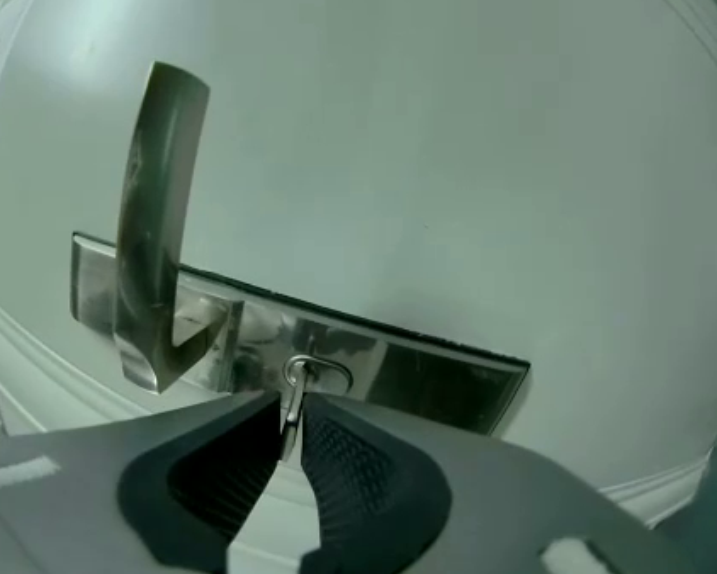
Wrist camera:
Input: Could you estimate how far the spot at (180, 325) is from the camera?
Output: 10.6 centimeters
Input: What's the spatial distance between the spot at (422, 226) and the spot at (473, 394)?
Output: 10.4 centimeters
Input: How far off is the spot at (473, 394) from whoever took this picture?
Output: 15.2 centimeters
Input: quick q: the spot at (240, 420) farther from cam than the spot at (422, 226)? Write 1 for yes and 0 for no.
Output: 0
Input: Let me know the depth of the spot at (321, 221).
Output: 12.8 centimeters
Input: What's the straight distance from the spot at (182, 272) over to the spot at (240, 420)?
Output: 9.6 centimeters
Input: Quick one: depth of the spot at (223, 50)?
Output: 9.7 centimeters
Input: how far is it the spot at (321, 221) to the spot at (180, 325)
Output: 9.0 centimeters
